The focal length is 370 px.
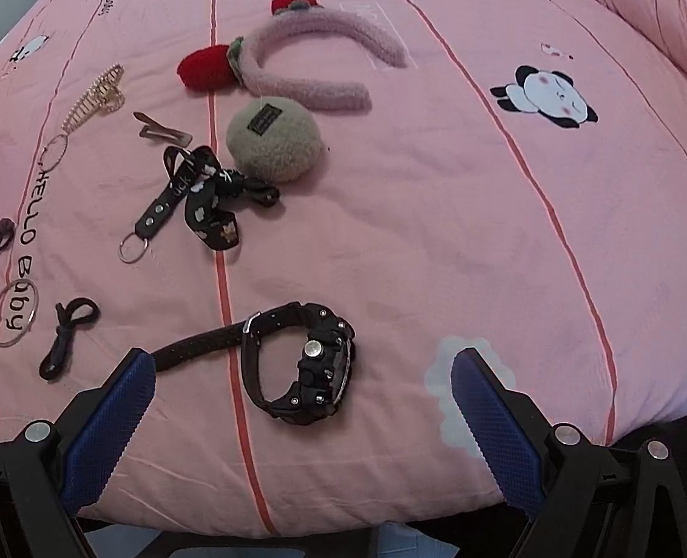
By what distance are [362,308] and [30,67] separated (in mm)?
712

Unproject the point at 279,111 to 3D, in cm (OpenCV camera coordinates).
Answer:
(-4.5, -12.2, 24.9)

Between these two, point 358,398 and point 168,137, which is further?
point 168,137

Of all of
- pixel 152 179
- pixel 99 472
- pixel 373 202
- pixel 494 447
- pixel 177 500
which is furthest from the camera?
pixel 152 179

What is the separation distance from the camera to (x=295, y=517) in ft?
0.653

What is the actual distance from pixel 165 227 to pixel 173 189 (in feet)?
0.112

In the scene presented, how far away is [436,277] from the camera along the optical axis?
9.52 inches

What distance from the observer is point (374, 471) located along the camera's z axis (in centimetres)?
20.2

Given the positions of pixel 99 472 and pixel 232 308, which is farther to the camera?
pixel 232 308

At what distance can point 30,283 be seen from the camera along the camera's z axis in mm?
259

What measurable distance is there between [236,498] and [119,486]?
0.089 meters

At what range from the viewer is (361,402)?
21.6 cm

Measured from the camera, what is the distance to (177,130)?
0.311 metres

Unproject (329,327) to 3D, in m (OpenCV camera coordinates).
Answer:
(-0.007, 0.026, 0.201)

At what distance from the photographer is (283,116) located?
0.248 m

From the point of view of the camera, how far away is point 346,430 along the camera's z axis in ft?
0.690

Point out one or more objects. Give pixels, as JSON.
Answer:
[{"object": "black watch", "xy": [301, 359]}]

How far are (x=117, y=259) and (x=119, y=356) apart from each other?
83mm
